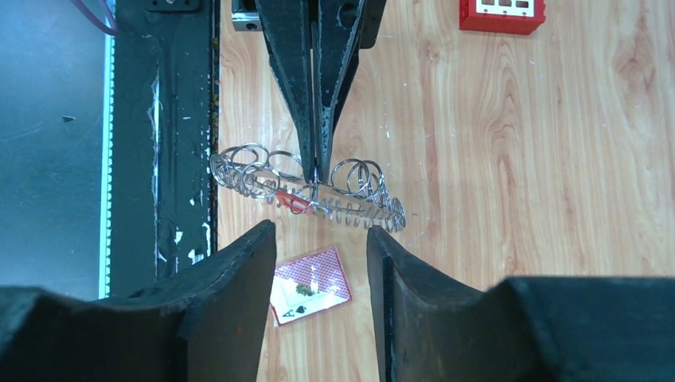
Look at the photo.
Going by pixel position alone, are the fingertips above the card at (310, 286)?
yes
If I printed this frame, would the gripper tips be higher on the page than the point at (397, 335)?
yes
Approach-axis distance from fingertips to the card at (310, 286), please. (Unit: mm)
about 82 millimetres
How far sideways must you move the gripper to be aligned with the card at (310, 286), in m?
left by 0.021 metres
